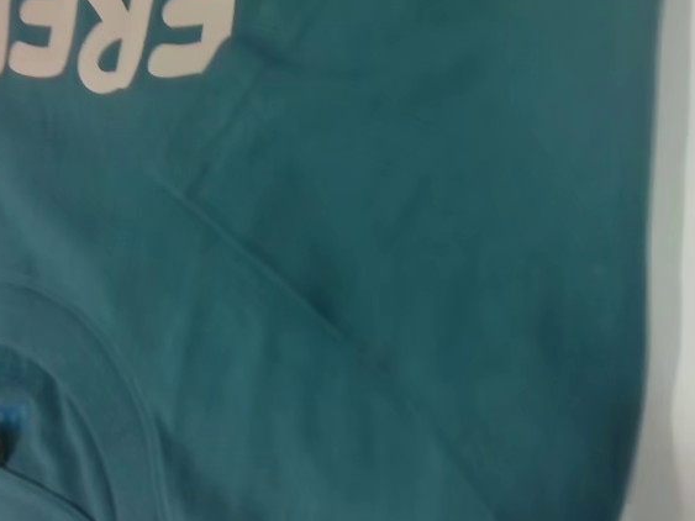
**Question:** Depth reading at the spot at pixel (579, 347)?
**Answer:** Around 221 millimetres.

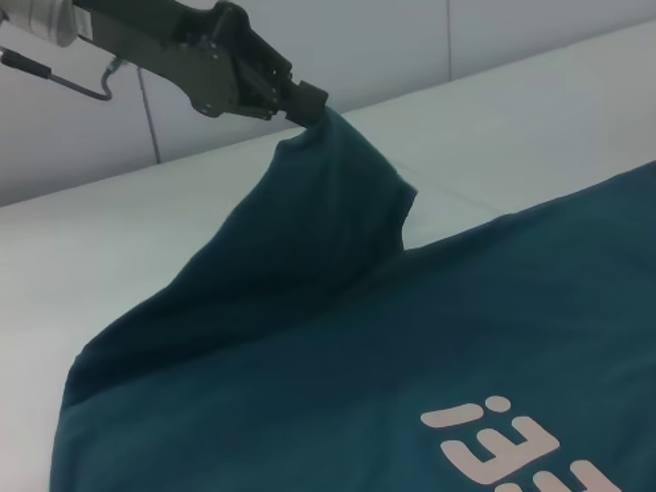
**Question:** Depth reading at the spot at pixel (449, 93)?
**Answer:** Around 956 millimetres.

